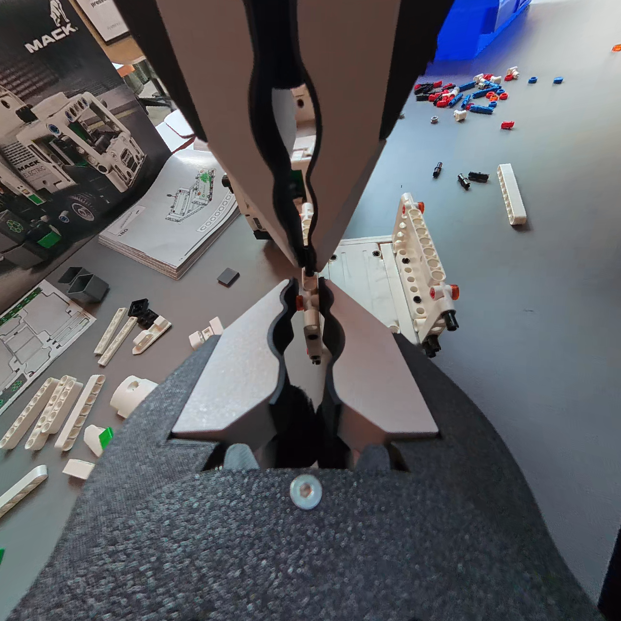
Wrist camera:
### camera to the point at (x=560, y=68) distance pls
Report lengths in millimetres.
291

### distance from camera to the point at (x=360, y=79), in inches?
2.8

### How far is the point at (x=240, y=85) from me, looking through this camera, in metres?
0.077

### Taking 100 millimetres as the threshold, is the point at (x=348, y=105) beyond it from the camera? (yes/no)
no

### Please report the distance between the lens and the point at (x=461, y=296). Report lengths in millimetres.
179

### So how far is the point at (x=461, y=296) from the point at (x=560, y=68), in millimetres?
334

